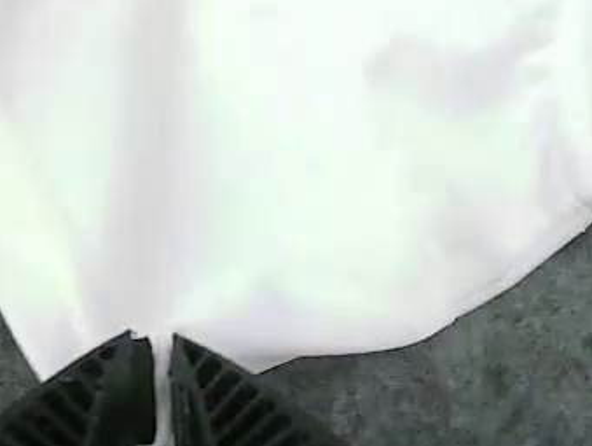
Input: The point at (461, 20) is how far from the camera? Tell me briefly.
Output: I'd estimate 17.6 centimetres.
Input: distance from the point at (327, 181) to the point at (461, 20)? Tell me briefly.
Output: That's roughly 4.5 centimetres.
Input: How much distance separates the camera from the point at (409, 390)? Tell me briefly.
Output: It's roughly 21.8 centimetres from the lens.
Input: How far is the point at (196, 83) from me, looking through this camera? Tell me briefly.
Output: 16.3 centimetres.
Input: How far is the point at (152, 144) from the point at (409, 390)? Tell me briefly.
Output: They're about 10.4 centimetres apart.
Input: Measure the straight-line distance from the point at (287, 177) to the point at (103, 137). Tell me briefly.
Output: I get 3.9 centimetres.
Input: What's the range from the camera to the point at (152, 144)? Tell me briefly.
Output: Depth: 15.9 centimetres.
